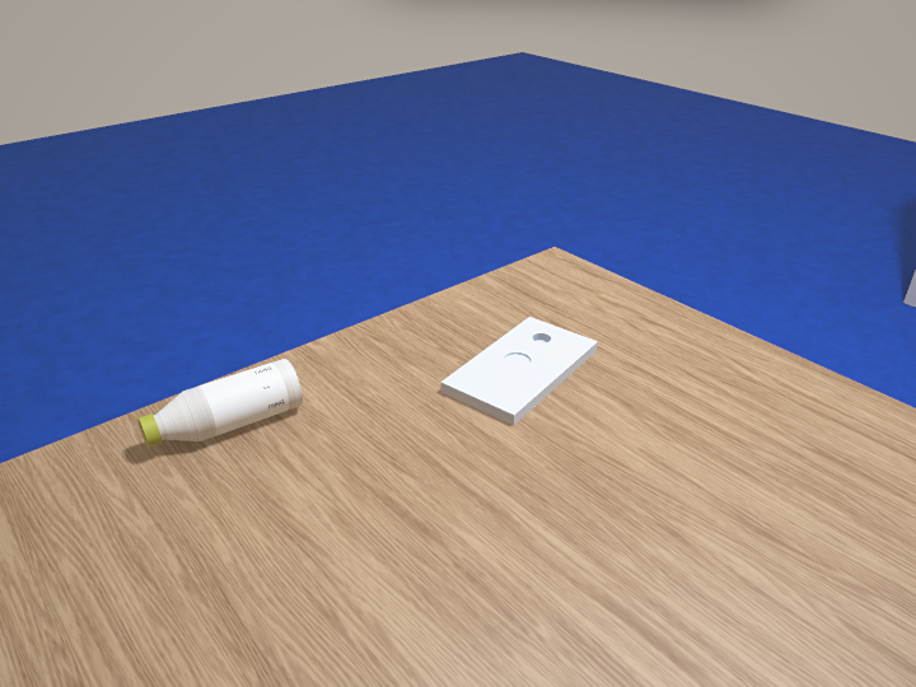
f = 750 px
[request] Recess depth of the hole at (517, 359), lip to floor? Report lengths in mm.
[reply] 3 mm.
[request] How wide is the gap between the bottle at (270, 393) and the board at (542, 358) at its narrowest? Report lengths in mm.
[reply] 149 mm.
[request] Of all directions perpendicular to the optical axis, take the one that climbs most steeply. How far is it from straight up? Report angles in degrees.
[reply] 32°.
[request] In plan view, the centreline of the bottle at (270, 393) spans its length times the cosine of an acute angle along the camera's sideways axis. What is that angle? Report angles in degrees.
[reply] 34°.
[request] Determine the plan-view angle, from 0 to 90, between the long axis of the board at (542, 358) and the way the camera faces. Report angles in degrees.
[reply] 37°.
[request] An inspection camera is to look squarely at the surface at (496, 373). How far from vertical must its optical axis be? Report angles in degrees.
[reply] 0°.
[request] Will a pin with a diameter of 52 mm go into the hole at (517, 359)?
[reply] No.
